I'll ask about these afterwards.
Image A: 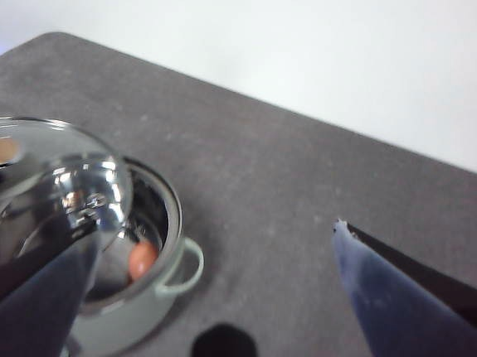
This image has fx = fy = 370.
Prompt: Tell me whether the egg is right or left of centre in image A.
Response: left

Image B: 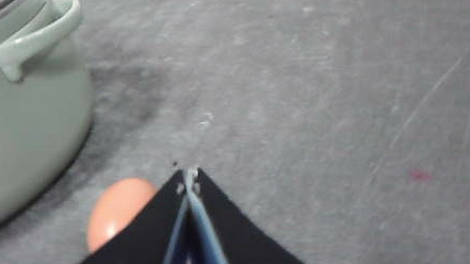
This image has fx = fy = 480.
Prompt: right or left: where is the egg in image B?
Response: left

